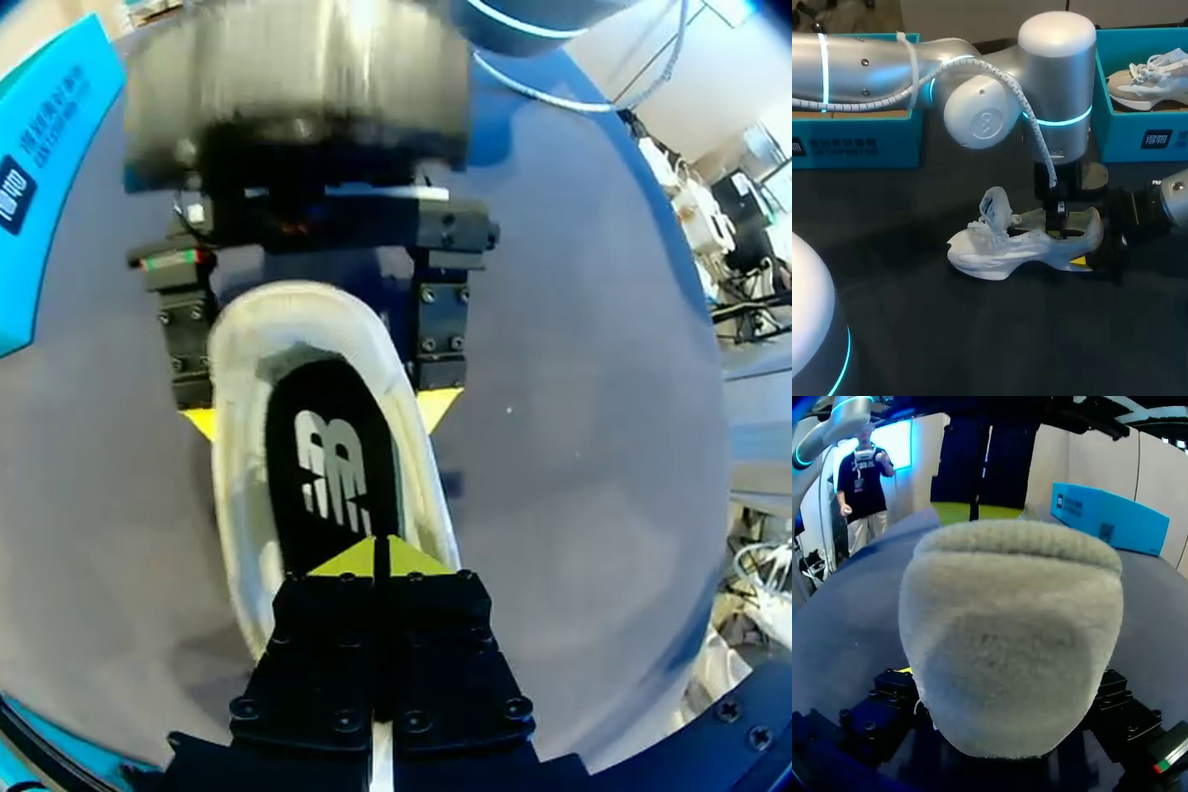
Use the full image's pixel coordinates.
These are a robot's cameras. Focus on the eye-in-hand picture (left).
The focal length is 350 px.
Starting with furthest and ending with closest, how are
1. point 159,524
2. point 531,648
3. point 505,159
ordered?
point 505,159, point 531,648, point 159,524

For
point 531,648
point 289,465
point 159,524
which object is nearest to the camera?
point 289,465

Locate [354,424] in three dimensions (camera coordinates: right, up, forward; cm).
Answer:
(-1.7, -1.2, 14.5)

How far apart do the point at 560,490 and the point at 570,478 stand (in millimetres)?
11

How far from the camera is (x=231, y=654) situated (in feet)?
0.521

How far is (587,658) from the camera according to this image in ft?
0.647

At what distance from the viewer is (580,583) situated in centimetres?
20.2

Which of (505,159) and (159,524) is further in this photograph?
(505,159)

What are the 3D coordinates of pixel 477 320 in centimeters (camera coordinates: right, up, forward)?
(5.0, 4.6, 20.8)

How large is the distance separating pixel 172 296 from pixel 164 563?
160 mm

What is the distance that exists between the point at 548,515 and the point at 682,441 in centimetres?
16.4

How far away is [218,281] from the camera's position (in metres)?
0.185

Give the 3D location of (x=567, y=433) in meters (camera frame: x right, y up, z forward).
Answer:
(0.113, -0.024, 0.210)

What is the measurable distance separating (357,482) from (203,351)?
8.3 centimetres

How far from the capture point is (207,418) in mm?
127

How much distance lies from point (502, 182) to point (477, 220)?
0.173 meters

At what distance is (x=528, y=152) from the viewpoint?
9.37 inches

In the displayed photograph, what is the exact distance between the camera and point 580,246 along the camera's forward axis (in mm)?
232

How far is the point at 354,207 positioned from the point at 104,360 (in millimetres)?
191

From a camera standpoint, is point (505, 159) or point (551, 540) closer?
point (551, 540)

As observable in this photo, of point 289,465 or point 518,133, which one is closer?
point 289,465

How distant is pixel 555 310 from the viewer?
8.63 inches

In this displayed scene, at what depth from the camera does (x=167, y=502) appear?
16.5 centimetres
